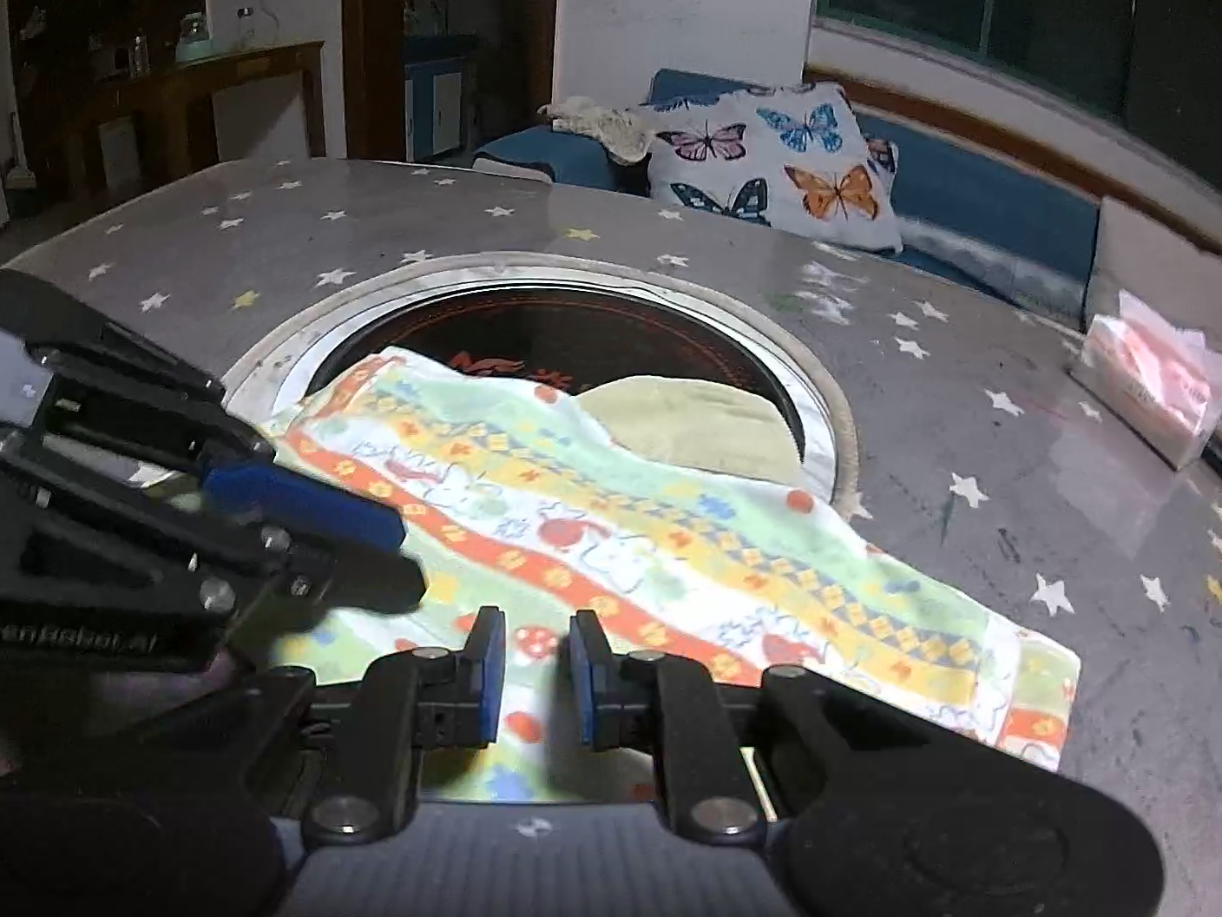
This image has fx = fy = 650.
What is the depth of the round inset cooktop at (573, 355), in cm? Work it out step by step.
True size ≈ 24.1 cm
Opposite edges: (360, 329), (780, 382)
Size in the image = √((780 - 360)² + (382 - 329)²) = 423 px
Distance = focal length × true size / size in the image = 650 × 24.1 / 423 = 37.0 cm
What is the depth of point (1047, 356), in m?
0.40
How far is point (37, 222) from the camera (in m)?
2.90
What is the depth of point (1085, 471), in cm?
28.1
